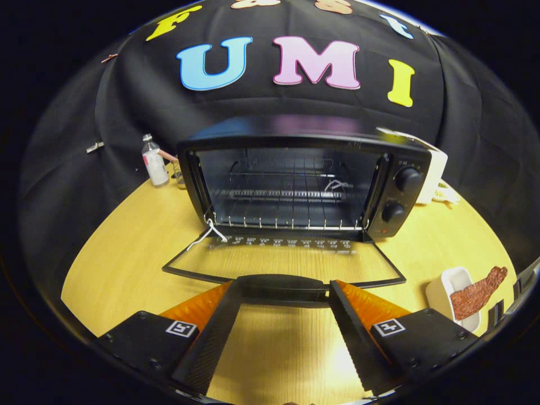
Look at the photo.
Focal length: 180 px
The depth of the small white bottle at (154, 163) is 458 millimeters.
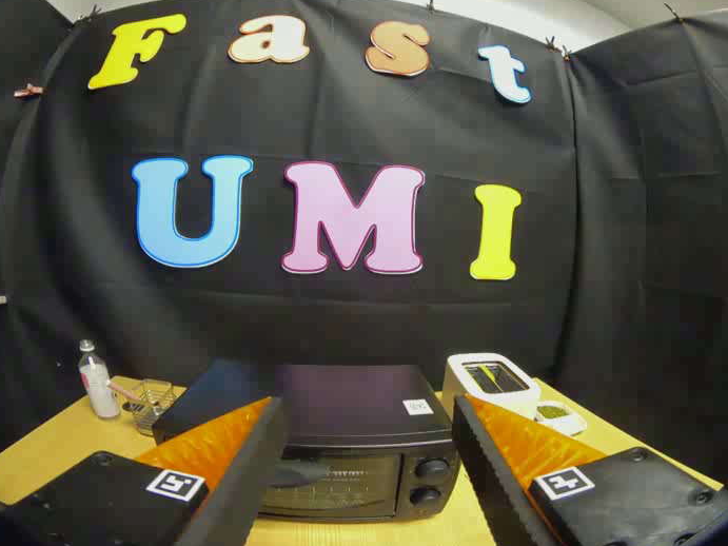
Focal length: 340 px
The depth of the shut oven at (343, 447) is 293 millimeters.
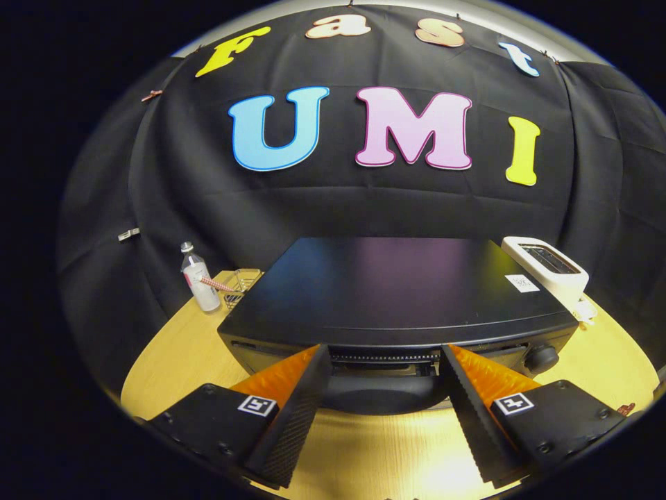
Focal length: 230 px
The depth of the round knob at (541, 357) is 114 millimeters.
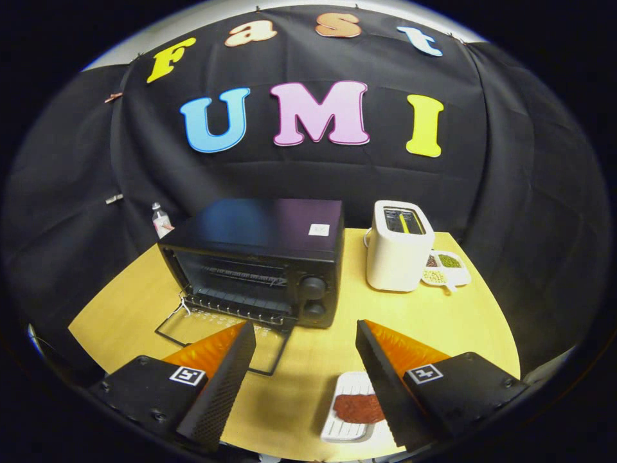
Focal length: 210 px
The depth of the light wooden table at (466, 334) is 274 millimeters.
